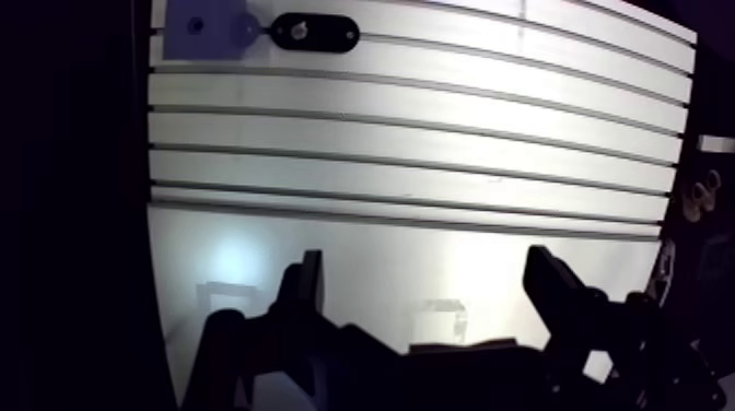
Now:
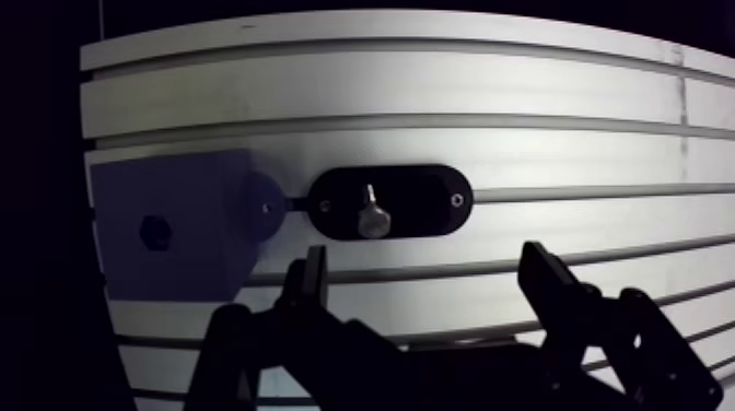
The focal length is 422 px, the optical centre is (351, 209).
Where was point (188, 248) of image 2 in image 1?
[210, 33]
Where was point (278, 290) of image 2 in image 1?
[250, 76]
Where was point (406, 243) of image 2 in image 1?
[323, 57]
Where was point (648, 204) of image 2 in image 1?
[487, 62]
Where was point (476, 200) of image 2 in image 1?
[361, 38]
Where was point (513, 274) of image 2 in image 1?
[385, 85]
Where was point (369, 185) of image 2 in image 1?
[304, 21]
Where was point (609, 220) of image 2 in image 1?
[454, 65]
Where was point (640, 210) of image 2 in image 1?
[480, 64]
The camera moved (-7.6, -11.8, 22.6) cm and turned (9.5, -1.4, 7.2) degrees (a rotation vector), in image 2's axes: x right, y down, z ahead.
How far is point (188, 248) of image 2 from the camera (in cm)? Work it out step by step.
Same point in image 1: (210, 33)
Lens distortion: too large to triangulate
Estimated depth ≈ 19.8 cm
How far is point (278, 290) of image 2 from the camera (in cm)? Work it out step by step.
Same point in image 1: (250, 76)
Lens distortion: too large to triangulate
Estimated depth ≈ 27.6 cm
